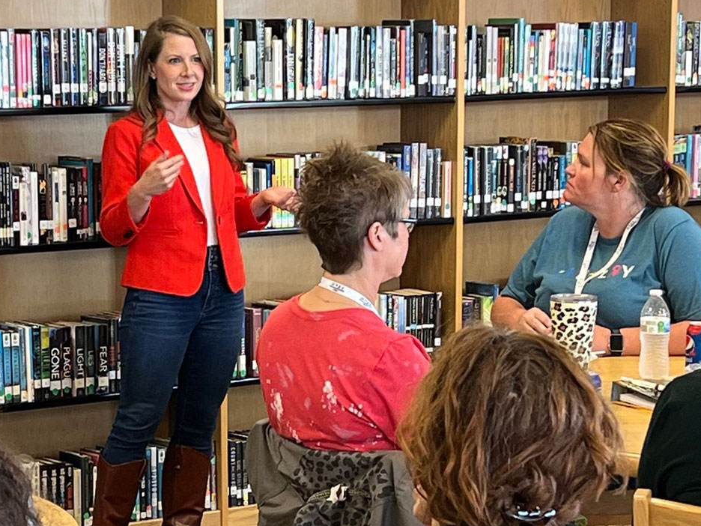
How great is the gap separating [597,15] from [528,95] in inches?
24.1

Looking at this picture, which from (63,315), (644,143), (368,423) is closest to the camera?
(368,423)

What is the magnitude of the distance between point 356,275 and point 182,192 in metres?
1.34

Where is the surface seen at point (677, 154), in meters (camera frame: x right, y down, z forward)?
(1.14, -0.38, 5.34)

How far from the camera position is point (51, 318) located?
14.6 feet

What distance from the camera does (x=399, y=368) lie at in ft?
8.23

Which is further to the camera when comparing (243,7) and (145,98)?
(243,7)

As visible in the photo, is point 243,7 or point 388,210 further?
point 243,7

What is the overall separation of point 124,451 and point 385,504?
6.07 feet

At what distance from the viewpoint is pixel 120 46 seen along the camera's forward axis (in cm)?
422

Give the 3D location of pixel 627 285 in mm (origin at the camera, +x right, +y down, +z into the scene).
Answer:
(659, 53, 3633)

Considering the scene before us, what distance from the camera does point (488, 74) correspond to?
192 inches

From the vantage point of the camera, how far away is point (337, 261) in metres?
2.72

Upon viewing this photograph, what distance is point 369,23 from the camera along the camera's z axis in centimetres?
493

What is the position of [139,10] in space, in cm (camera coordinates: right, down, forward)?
(-63, -75, 448)

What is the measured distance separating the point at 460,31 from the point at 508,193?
0.58 meters

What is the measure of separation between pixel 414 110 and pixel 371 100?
0.36 meters

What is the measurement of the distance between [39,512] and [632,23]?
12.3ft

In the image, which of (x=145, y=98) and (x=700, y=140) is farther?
(x=700, y=140)

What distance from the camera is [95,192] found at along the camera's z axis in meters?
4.23

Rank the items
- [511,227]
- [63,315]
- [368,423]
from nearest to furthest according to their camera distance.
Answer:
[368,423] < [63,315] < [511,227]

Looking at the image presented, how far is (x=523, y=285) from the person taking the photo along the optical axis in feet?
12.7

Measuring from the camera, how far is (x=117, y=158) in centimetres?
395
